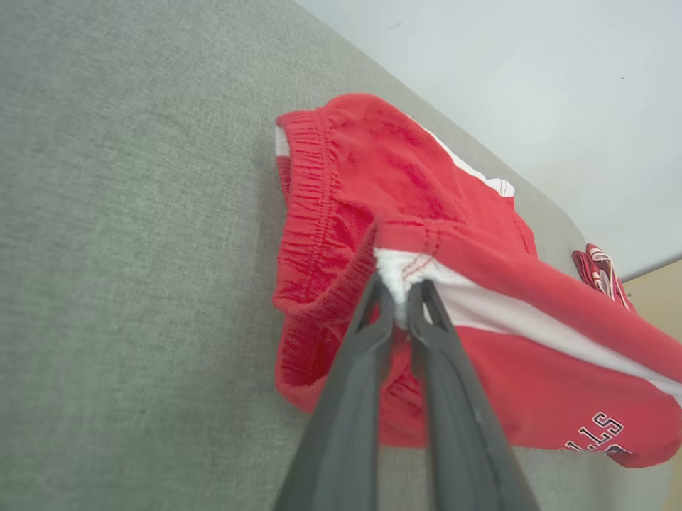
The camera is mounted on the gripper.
Depth-wise, of the spot at pixel x=538, y=470 and the spot at pixel x=639, y=272, the nearer is the spot at pixel x=538, y=470.
In this image, the depth of the spot at pixel x=223, y=304 is roughly 15.0cm.
Looking through the camera, the spot at pixel x=160, y=207 is about 15.2cm away.
Given the spot at pixel x=190, y=405 and the spot at pixel x=328, y=96, the farther one from the lens is the spot at pixel x=328, y=96.
A straight line from the spot at pixel x=639, y=272 to the spot at pixel x=43, y=341 would be 163.2cm long.
Looking through the camera, the spot at pixel x=43, y=341 is about 11.5cm away.
